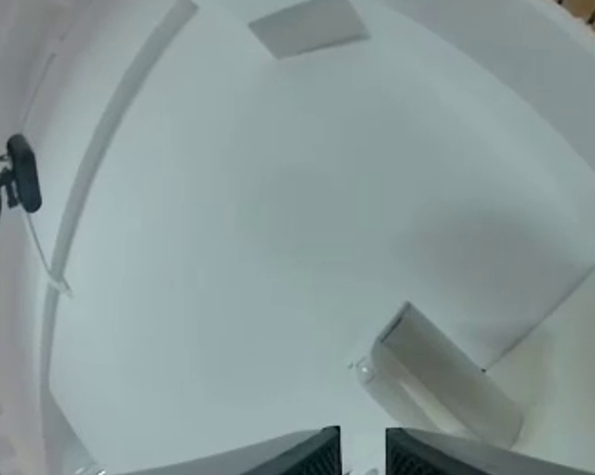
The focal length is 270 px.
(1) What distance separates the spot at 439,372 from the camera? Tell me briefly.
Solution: Looks like 0.263 meters.
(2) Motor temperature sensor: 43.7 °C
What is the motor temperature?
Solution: 43.7 °C
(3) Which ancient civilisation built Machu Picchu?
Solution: Machu Picchu was built by the Inca.
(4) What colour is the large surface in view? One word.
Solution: White
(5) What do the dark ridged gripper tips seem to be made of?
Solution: They seem to be made of black rubber or plastic.
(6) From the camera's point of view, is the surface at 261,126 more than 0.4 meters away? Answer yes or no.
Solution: yes
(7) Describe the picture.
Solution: A gripper with dark ridged tips is above a large white surface with a pale box-like object at the lower right, a flat grey piece at the top, and a black device with a cable at the left.
